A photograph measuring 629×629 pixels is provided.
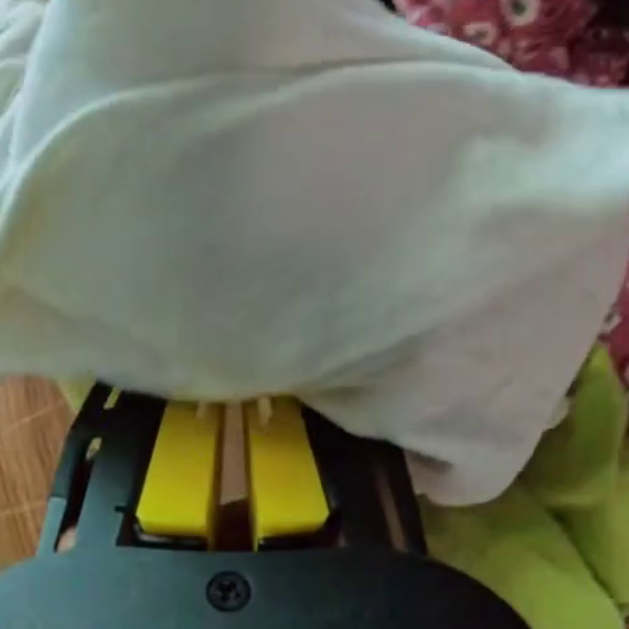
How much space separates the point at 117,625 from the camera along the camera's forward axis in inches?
1.39

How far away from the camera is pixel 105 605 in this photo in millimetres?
37

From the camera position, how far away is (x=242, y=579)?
1.82 inches

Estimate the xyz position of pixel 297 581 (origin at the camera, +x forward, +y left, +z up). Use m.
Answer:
(0.047, 0.001, -0.039)

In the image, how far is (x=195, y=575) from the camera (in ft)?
0.147

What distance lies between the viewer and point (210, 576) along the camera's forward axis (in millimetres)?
45

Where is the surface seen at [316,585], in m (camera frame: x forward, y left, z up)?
(0.047, -0.002, -0.039)

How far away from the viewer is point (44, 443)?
19.4cm

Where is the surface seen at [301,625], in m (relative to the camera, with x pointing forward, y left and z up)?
(0.041, 0.000, -0.043)

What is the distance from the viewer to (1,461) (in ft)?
0.648

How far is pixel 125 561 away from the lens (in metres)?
0.044

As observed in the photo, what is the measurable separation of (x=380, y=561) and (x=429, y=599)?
0.39 inches

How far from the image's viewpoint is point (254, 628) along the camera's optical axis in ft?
0.131
